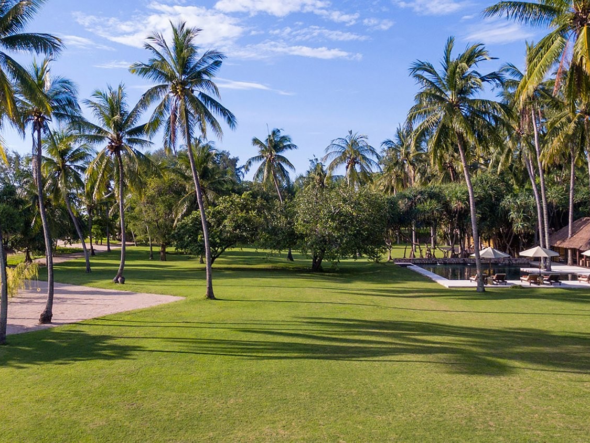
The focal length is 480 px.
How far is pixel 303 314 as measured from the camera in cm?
1595

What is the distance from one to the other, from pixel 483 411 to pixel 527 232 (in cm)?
3729

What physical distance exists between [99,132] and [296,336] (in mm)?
16710

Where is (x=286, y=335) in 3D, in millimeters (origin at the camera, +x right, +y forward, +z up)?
(-233, 12781, -3039)

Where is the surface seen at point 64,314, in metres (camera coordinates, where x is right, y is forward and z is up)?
(-7.83, 16.39, -3.16)

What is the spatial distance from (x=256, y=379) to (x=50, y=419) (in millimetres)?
3394

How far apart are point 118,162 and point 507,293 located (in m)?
20.7

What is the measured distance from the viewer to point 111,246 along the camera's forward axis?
67422 millimetres

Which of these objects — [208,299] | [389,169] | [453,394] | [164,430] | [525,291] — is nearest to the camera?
[164,430]

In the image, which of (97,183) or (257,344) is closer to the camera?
(257,344)

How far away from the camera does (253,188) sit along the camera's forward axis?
51.3 meters

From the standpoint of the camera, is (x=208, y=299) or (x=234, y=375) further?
(x=208, y=299)

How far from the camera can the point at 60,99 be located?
17366mm

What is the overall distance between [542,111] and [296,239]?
57.7 feet

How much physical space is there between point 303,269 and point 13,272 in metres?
20.6

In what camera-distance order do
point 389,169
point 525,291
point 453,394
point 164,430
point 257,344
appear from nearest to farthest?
1. point 164,430
2. point 453,394
3. point 257,344
4. point 525,291
5. point 389,169

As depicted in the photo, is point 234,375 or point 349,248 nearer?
point 234,375

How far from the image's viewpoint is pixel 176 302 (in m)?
18.8

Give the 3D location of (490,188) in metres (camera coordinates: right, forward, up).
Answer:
(16.91, 40.88, 2.88)

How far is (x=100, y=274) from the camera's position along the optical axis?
30.9 metres

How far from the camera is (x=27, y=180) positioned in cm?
3538

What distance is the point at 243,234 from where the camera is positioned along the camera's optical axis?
32.1 metres

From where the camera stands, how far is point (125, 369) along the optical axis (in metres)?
9.53
